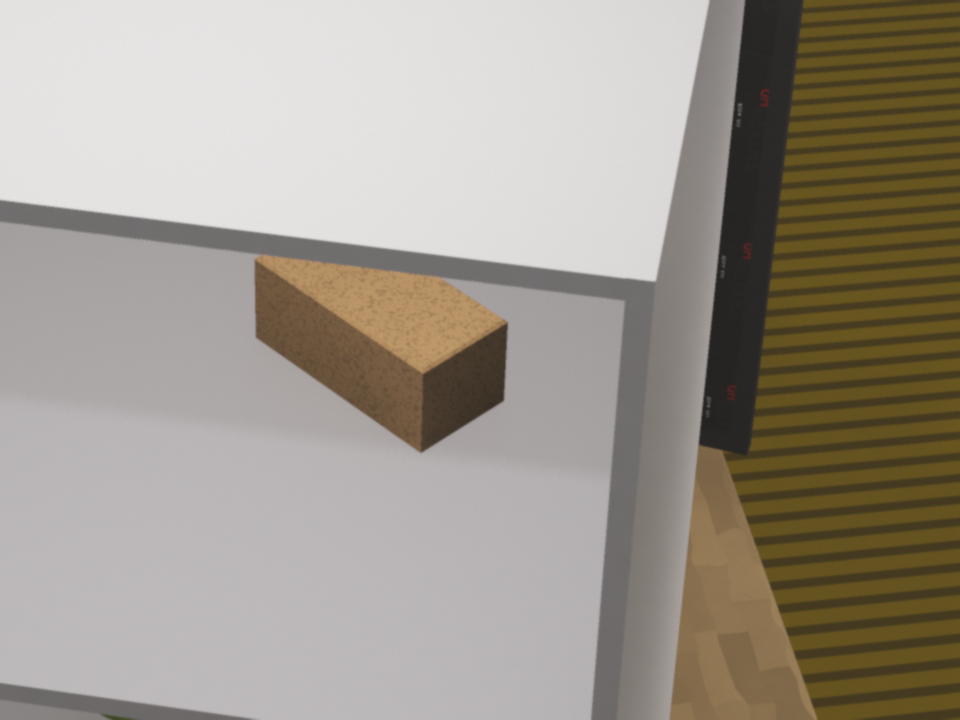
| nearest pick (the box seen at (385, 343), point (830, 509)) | the box seen at (385, 343) |
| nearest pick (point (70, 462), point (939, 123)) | point (70, 462) |
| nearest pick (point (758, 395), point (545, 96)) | point (545, 96) |
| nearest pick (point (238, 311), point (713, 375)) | point (238, 311) |
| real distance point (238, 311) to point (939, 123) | 264.6cm |
